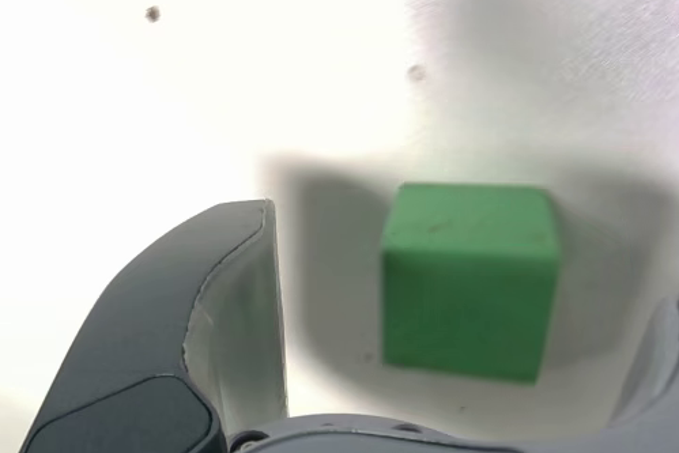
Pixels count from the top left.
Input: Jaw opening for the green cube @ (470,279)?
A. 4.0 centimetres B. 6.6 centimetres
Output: A.
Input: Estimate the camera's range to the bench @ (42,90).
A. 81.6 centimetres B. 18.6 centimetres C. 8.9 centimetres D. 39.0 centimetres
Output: B.
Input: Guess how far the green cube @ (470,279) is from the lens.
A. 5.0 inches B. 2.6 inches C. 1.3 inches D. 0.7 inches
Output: A.
